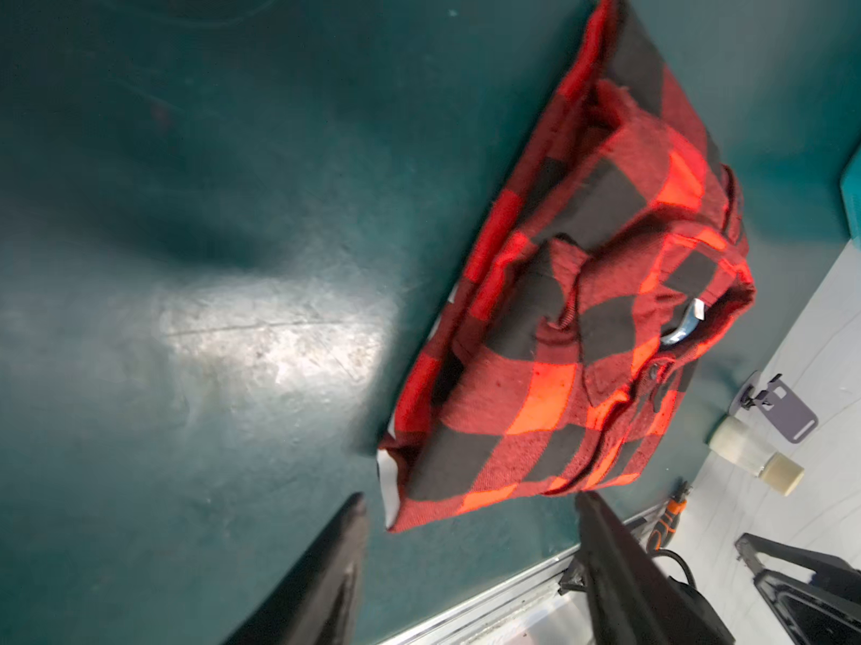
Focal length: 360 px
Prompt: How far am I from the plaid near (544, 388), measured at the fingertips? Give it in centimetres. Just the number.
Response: 8.7

